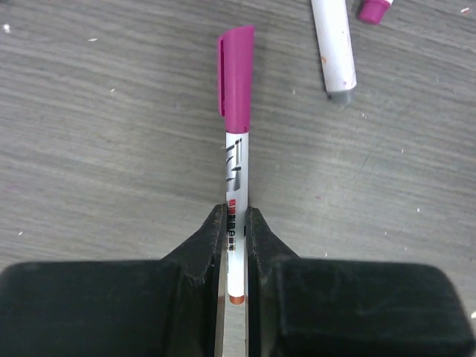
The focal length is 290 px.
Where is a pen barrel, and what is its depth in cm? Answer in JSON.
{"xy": [331, 18], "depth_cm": 11.7}
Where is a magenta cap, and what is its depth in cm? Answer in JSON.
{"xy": [235, 42], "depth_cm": 11.0}
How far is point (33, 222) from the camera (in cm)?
16.3
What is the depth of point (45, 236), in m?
0.167
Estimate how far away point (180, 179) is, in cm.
15.2
